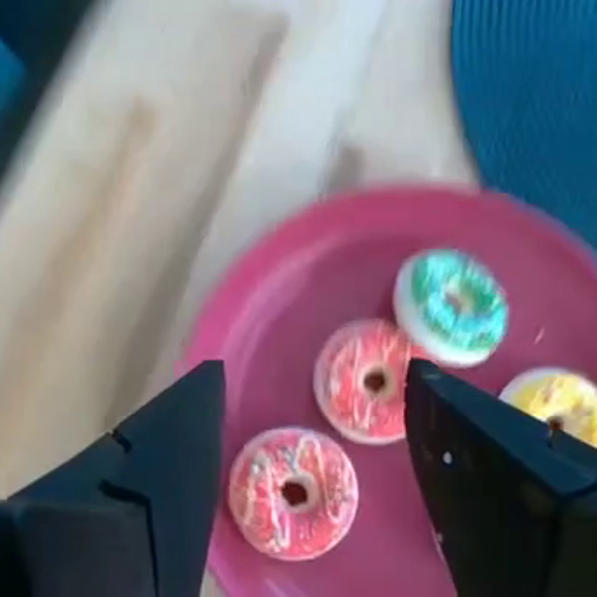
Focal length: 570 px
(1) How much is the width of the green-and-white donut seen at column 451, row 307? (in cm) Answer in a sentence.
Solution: Measured across, the green-and-white donut seen at column 451, row 307 comes to 4.7 centimeters.
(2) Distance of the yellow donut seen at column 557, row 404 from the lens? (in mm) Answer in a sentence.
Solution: The estimated depth of the yellow donut seen at column 557, row 404 from the camera is 214 millimeters.
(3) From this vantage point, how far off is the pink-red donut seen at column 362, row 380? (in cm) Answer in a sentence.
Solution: The distance from the camera to the pink-red donut seen at column 362, row 380 is 21.2 centimeters.
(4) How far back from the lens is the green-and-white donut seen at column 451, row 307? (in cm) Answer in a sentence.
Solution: The green-and-white donut seen at column 451, row 307 sits 21.7 centimeters from the camera.
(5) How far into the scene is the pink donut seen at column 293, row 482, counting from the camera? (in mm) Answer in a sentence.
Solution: Along the camera's viewing axis, the pink donut seen at column 293, row 482 is 204 millimeters out.
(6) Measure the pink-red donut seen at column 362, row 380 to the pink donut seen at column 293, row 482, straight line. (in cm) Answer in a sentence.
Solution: From the pink-red donut seen at column 362, row 380 to the pink donut seen at column 293, row 482 it is 4.5 centimeters.
